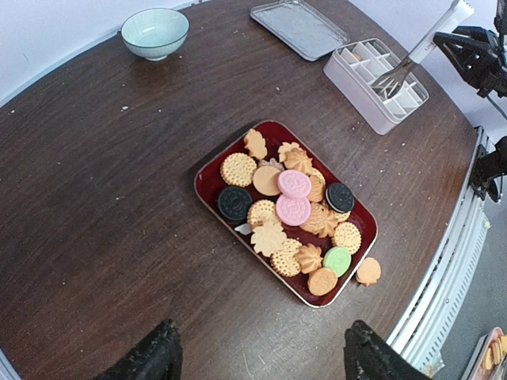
**Would a small move of the gripper to the camera's left take it farther from the green cookie?
A) no
B) yes**
B

**If the robot grabbed at the view's centre and missed the green cookie, on which side of the green cookie did that attempt land, right or left?
A) right
B) left**
B

